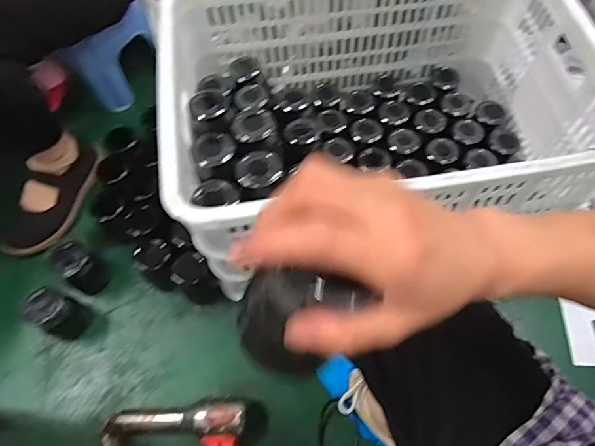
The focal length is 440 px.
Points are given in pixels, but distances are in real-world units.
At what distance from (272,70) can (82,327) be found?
571mm

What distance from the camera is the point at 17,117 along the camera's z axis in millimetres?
683

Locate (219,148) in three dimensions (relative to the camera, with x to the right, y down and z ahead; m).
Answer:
(-0.102, -0.100, 0.589)

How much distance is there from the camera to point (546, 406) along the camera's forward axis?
378 mm

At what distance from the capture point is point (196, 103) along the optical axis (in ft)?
2.071

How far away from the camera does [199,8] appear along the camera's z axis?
0.697 metres

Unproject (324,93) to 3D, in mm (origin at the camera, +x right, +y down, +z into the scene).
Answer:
(58, -266, 890)

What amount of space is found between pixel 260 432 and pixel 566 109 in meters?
0.686

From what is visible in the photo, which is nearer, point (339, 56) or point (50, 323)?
point (50, 323)

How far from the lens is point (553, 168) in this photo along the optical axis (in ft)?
1.690

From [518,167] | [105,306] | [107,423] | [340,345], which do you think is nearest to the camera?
[340,345]

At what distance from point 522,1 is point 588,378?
2.119 ft

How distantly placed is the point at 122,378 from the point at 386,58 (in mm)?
749

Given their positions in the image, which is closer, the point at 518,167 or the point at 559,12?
the point at 518,167

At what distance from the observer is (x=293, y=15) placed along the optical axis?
748mm

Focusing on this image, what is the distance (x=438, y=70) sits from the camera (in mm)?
871

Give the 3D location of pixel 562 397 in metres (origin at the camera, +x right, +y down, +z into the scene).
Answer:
(0.240, 0.158, 0.388)

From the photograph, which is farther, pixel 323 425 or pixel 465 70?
pixel 465 70

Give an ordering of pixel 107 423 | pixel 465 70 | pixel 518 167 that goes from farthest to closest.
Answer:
1. pixel 465 70
2. pixel 107 423
3. pixel 518 167

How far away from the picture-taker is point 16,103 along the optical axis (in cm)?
66.7

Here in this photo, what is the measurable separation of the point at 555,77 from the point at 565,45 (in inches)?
1.90

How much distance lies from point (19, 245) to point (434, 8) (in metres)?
0.858

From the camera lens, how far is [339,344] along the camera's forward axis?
7.80 inches
